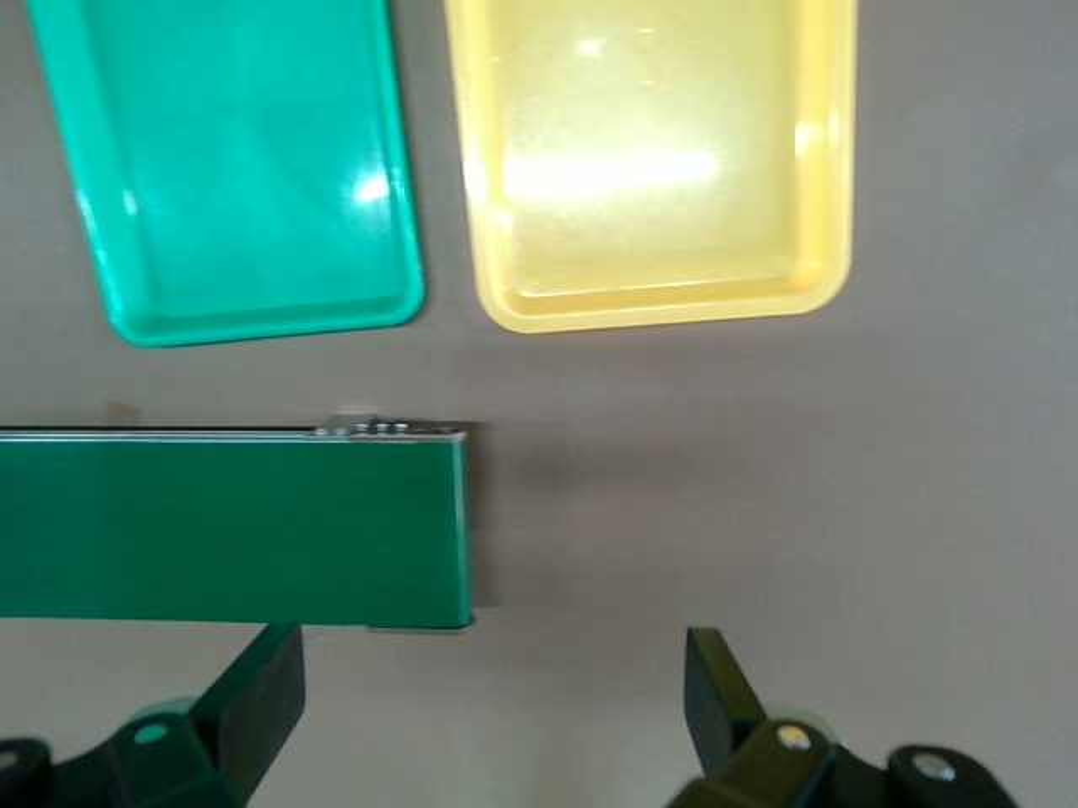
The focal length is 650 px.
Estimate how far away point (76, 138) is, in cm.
47.8
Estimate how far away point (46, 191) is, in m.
0.51
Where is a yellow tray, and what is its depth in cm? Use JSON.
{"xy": [657, 147], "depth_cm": 46.9}
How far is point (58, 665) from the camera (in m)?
0.62
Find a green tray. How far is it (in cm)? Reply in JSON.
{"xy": [229, 127], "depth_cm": 48.6}
